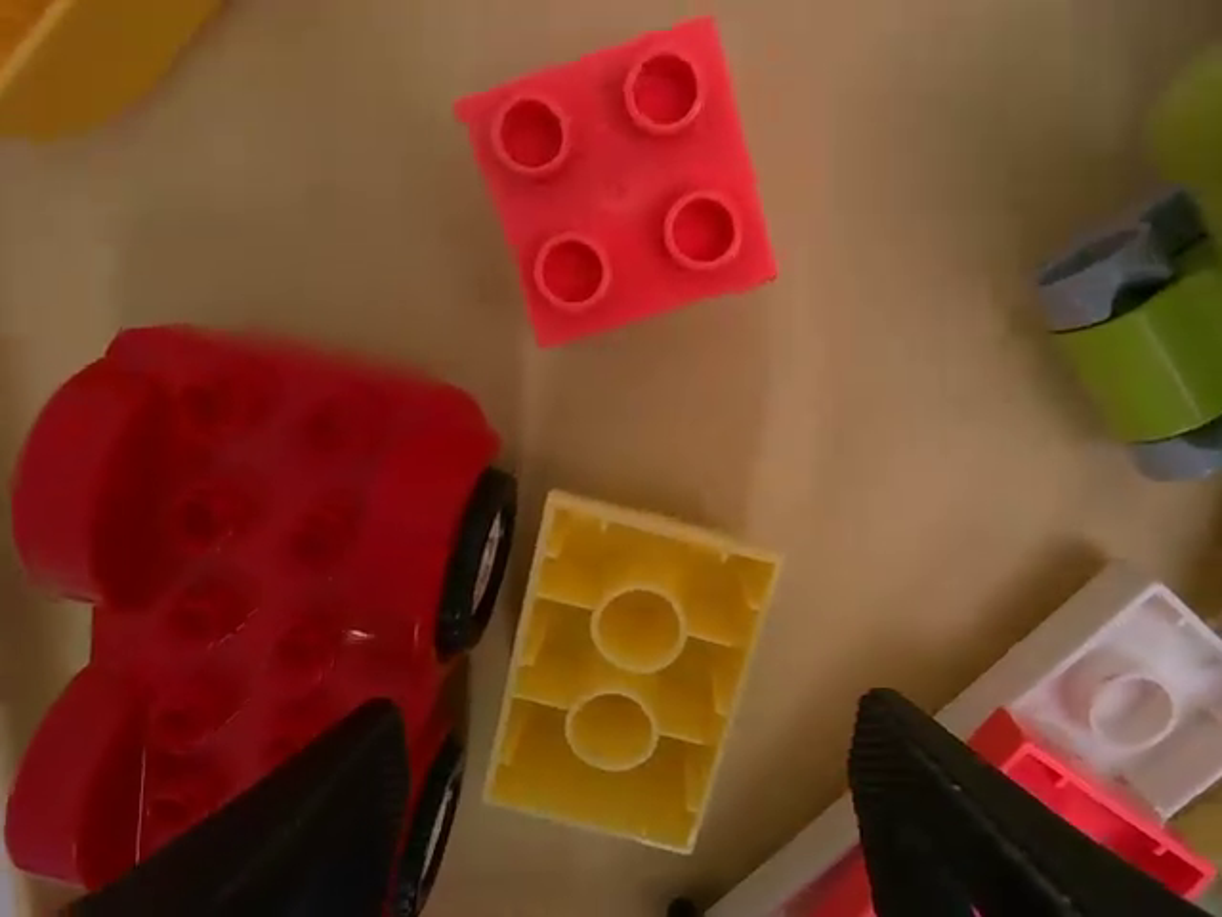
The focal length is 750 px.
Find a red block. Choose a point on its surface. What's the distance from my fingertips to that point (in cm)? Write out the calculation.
Where the fingertips would meet: pixel (631, 736), depth ≈ 9.5 cm
Red block: pixel (613, 157), depth ≈ 9.0 cm
Forward = object depth - fingertip depth = 9.0 - 9.5 = -0.5 cm
Right of the fingertips ≈ -0.2 cm
Down from the fingertips ≈ -7.2 cm
Straight-line distance = sqrt(forward^2 + right^2 + down^2) = sqrt((-0.5)^2 + (-0.2)^2 + (-7.2)^2) = 7.2 cm
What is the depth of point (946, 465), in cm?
11.8
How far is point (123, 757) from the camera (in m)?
0.104
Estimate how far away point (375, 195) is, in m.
0.114
